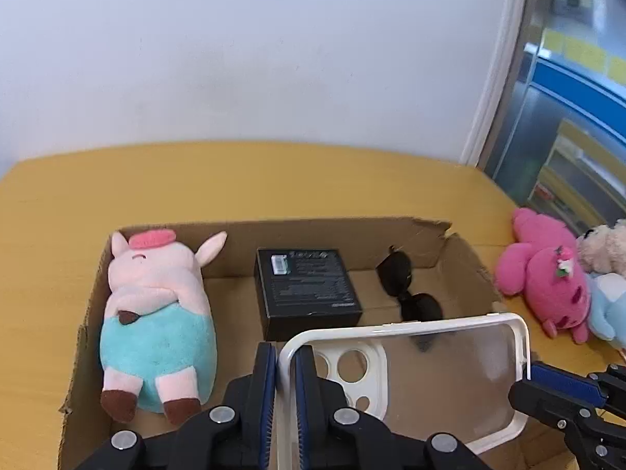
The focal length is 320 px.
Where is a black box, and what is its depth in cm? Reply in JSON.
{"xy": [310, 292], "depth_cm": 32.6}
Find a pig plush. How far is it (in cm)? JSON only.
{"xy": [154, 318], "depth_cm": 22.1}
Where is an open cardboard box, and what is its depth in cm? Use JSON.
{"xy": [87, 323], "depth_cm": 22.1}
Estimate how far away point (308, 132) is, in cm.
74.2
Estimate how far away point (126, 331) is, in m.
0.212
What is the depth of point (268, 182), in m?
0.585
